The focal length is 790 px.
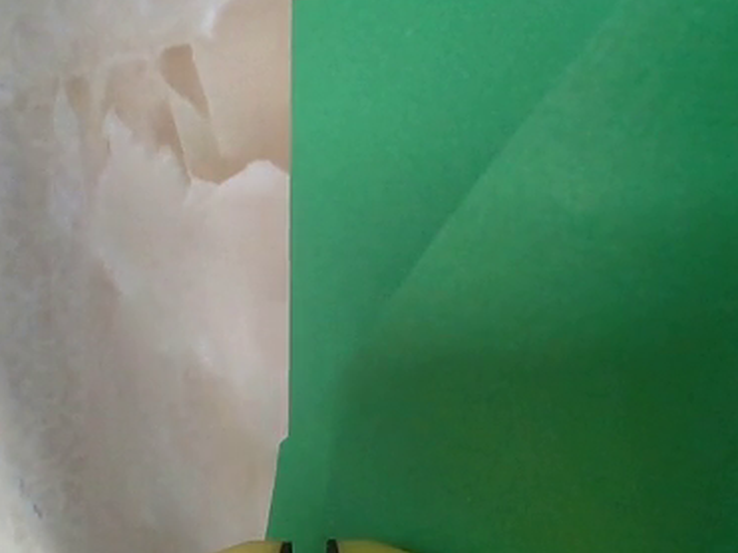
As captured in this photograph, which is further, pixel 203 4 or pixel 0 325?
pixel 0 325

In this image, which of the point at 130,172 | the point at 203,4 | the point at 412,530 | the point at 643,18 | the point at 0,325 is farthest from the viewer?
the point at 0,325

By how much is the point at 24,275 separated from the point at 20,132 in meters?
0.032

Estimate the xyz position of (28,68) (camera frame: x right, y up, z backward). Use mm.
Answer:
(-72, 44, -161)

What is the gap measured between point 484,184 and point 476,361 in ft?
0.057

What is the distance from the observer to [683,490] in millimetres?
66

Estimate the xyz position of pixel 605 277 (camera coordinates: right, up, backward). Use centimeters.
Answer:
(2.0, 0.0, -6.8)

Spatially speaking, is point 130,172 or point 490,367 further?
point 130,172

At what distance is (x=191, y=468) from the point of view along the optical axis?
0.129 m

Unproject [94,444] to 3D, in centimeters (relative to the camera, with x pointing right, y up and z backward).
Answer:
(-5.6, -3.5, -15.6)

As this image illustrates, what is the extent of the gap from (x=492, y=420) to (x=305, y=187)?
37mm

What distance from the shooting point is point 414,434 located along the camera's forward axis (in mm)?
84

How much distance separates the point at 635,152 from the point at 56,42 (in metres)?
0.124

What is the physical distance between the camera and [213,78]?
0.370 feet

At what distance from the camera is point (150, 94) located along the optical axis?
126mm

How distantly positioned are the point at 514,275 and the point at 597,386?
0.041 ft

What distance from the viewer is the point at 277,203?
0.105 metres

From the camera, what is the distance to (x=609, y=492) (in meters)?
0.071

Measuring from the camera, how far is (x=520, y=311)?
74mm

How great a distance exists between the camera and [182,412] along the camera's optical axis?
0.129m

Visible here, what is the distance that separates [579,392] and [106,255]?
10.0 centimetres

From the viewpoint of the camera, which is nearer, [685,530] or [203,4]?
[685,530]

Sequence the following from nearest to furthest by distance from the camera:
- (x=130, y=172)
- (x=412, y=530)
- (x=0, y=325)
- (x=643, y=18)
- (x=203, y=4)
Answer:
(x=643, y=18) → (x=412, y=530) → (x=203, y=4) → (x=130, y=172) → (x=0, y=325)
